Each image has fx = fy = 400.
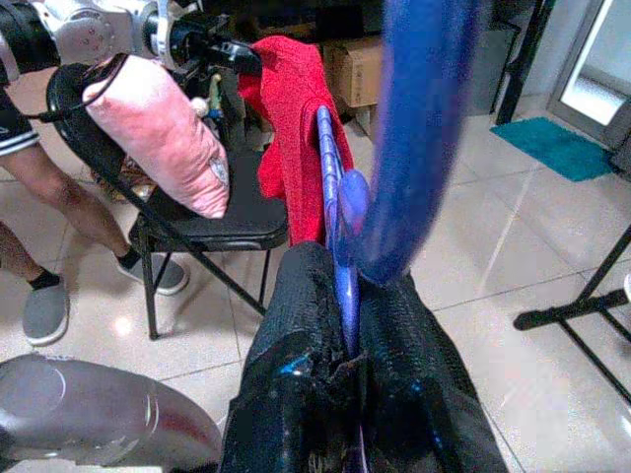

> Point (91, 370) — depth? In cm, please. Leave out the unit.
37.7
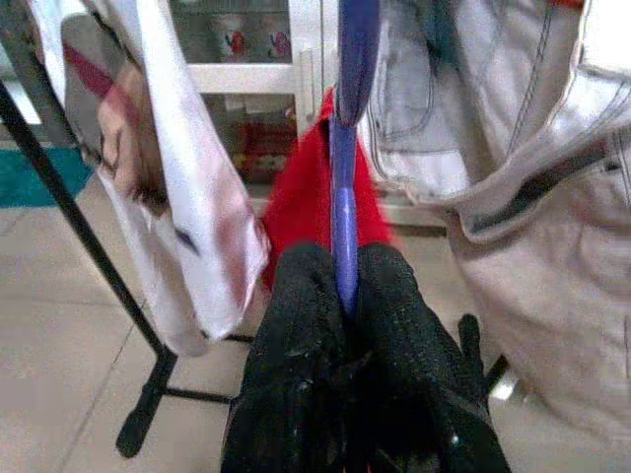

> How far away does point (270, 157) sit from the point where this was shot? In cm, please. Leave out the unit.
98.0
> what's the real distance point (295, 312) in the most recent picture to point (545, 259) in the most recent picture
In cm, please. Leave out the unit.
34.2
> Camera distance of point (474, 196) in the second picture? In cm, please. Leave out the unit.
32.6
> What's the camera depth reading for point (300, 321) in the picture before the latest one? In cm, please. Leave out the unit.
6.5
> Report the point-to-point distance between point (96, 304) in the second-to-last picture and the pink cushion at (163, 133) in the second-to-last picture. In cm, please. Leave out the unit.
66.8
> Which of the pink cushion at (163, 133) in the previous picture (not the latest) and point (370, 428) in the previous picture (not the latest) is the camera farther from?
pink cushion at (163, 133) in the previous picture (not the latest)
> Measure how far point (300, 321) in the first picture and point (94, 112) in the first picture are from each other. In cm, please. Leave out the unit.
81.6
